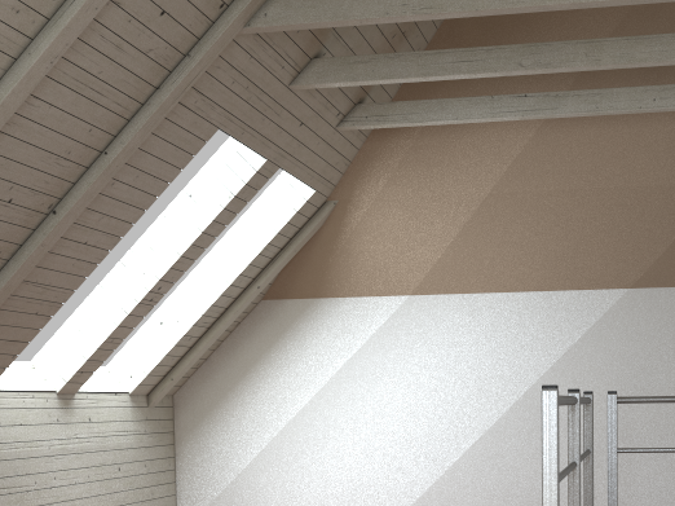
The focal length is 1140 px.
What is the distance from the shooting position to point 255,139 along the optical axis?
4211mm

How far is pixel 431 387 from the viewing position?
5.28m

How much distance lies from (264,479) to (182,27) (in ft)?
8.76

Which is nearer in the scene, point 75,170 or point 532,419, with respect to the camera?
point 75,170

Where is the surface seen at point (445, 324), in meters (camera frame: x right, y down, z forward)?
(0.50, 0.32, 5.30)

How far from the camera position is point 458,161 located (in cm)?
498

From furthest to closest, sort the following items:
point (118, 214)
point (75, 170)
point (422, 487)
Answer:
point (422, 487)
point (118, 214)
point (75, 170)

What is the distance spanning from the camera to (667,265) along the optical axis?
16.4ft

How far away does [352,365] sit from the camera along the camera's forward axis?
539cm

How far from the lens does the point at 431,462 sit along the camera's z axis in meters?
5.23

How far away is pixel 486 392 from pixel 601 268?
0.76m

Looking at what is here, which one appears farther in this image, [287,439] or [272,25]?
[287,439]

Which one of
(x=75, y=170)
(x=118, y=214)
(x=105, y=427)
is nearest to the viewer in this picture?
(x=75, y=170)

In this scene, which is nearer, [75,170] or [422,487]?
[75,170]

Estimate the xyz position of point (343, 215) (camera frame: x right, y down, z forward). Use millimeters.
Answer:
(29, -160, 5227)

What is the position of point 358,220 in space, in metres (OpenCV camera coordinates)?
(0.10, -0.14, 5.22)

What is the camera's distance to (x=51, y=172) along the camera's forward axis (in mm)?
3381

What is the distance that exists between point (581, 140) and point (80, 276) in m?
2.12

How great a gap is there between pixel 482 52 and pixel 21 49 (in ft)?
5.27

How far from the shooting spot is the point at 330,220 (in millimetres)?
5252

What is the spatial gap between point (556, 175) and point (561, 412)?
3.47ft

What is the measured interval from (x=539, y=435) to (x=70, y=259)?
233 centimetres

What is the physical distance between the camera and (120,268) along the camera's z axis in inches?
178
